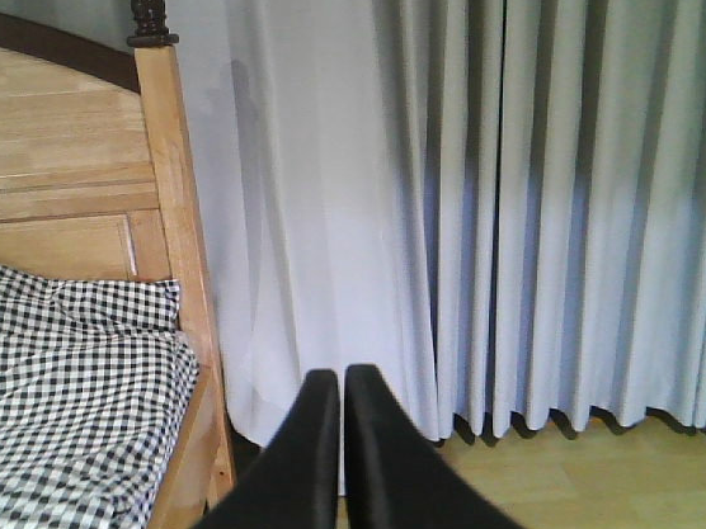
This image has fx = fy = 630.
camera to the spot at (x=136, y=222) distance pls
About 1195 millimeters
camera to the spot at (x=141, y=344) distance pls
About 1096 millimeters
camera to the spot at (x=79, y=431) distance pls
About 887 millimeters
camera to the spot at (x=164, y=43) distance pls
About 1084 millimeters
